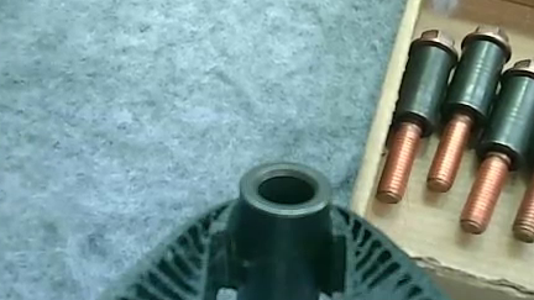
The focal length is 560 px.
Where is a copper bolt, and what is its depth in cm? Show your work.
Pixel: (406, 138)
Opposite edges: (386, 203), (411, 122)
Apparent size = √((411 - 386)² + (203 - 122)²) = 85 px
Actual size ≈ 3.2 cm
Distance from the camera = focal length × actual size / apparent size = 560 × 3.2 / 85 = 21.1 cm
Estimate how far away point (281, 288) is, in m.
0.11
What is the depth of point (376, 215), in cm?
20.0
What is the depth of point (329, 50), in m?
0.24
